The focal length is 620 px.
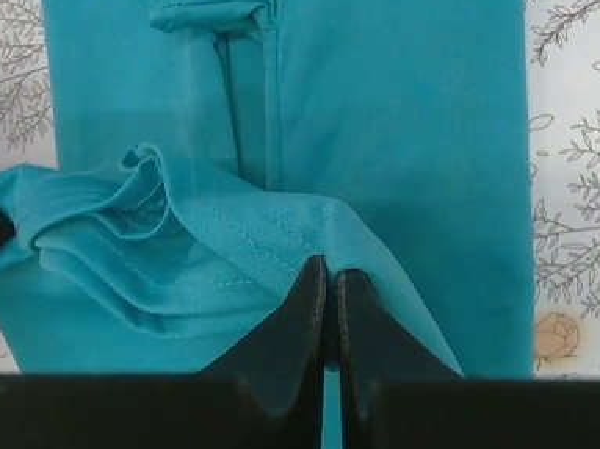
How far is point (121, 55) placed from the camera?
0.28m

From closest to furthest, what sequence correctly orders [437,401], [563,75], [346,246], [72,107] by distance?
[437,401], [346,246], [563,75], [72,107]

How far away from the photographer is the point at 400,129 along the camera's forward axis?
0.23 meters

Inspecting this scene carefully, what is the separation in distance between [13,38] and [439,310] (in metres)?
0.25

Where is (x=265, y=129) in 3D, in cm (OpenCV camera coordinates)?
(-1.4, -4.0, 25.5)

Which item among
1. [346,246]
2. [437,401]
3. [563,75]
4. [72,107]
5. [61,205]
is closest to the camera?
[437,401]

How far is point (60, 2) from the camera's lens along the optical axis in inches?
11.62

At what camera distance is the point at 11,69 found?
317 millimetres

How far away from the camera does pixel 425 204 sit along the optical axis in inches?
9.20

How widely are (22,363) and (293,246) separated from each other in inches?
5.41

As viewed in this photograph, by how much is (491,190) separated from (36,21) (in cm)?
23.7

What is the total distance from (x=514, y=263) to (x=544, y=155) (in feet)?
0.14

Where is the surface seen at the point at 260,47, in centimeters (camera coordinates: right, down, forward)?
(-1.6, -7.4, 25.5)

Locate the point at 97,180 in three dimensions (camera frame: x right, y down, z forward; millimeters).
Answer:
(-65, -14, 201)

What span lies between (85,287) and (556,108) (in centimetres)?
17.5

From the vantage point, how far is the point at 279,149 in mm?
249

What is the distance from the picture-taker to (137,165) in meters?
0.19

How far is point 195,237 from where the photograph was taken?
17.1cm

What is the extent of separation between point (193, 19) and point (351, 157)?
0.09 metres

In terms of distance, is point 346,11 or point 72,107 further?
point 72,107

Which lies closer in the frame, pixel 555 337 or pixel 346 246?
pixel 346 246

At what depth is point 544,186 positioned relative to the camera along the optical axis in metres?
0.23

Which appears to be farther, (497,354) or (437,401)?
(497,354)
